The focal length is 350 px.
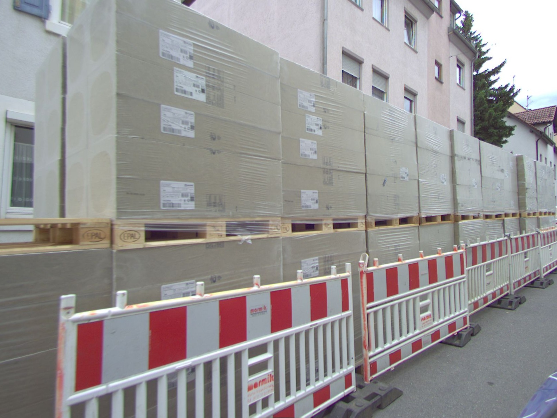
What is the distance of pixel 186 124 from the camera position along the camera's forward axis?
2.02m

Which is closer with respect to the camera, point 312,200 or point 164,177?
point 164,177

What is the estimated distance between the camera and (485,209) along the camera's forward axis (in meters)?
5.93

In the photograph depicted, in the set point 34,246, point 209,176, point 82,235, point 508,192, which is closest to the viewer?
point 82,235

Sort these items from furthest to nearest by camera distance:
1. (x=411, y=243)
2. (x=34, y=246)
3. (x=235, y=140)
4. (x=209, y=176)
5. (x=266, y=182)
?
(x=411, y=243)
(x=266, y=182)
(x=235, y=140)
(x=209, y=176)
(x=34, y=246)

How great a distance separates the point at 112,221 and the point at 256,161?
1.02 metres

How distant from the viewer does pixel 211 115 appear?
84.0 inches

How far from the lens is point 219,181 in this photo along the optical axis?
215cm

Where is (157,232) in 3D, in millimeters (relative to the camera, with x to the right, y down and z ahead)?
(-804, 147, 2311)

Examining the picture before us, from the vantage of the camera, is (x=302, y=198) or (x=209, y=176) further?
(x=302, y=198)

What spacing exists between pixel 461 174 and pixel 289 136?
3623 mm

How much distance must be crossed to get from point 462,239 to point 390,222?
1352 mm

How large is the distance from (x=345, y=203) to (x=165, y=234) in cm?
161

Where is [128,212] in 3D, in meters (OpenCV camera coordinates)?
(-0.75, 0.02, 1.73)

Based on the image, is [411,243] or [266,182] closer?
[266,182]

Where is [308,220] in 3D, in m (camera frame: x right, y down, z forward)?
(0.27, 0.10, 3.16)

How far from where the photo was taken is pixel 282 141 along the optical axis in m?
2.62

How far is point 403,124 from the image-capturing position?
4019 millimetres

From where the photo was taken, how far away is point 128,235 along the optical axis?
2.15m

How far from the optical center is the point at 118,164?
1.73 metres

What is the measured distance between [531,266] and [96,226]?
756 cm

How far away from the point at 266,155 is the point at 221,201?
536mm

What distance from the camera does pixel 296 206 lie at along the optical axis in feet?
9.00
